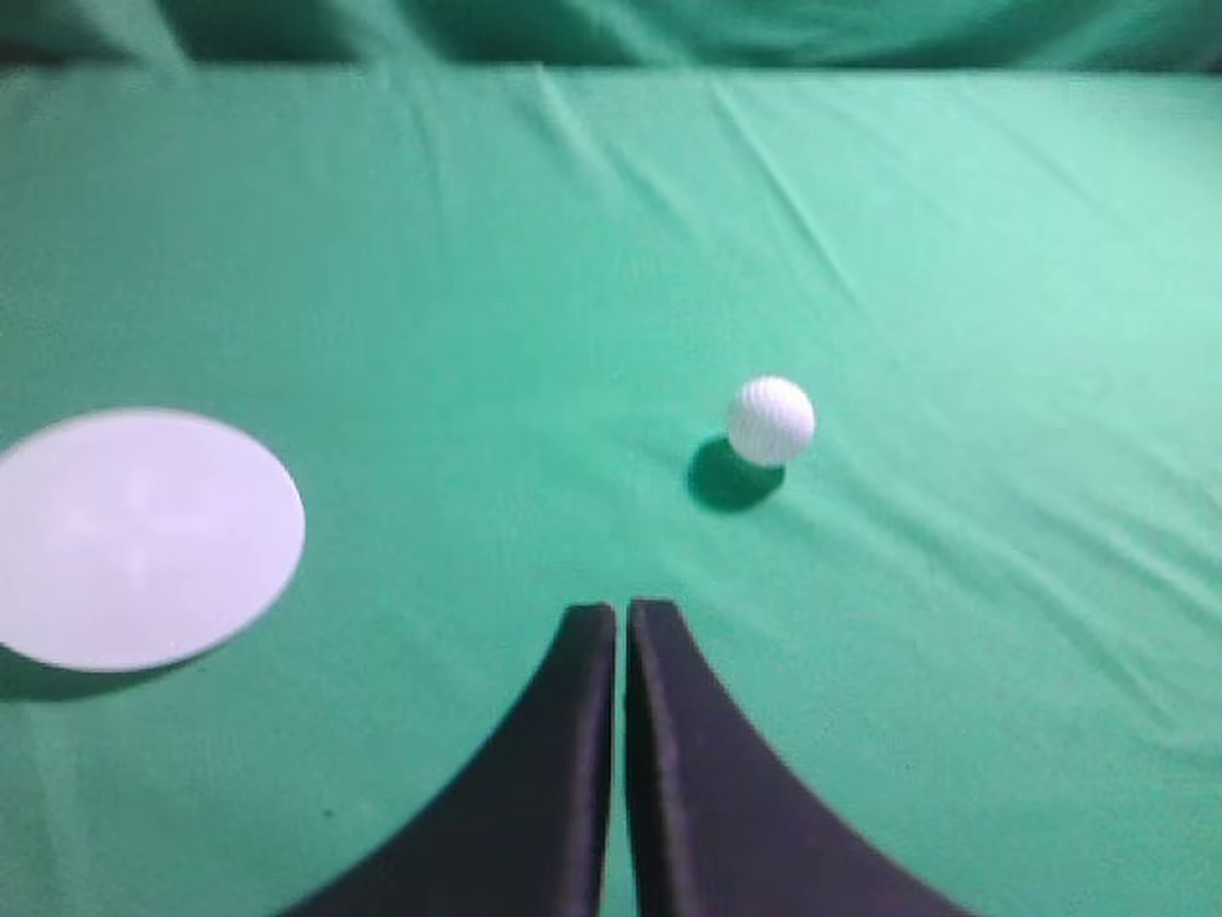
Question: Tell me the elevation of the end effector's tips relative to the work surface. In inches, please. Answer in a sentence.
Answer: The fingertips are 7.9 inches off the work surface.

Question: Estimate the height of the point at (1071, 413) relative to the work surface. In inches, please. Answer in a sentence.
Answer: The point at (1071, 413) is 0.0 inches above the work surface.

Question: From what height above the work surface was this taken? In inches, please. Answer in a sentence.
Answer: The lens's height over the work surface is 12.1 inches.

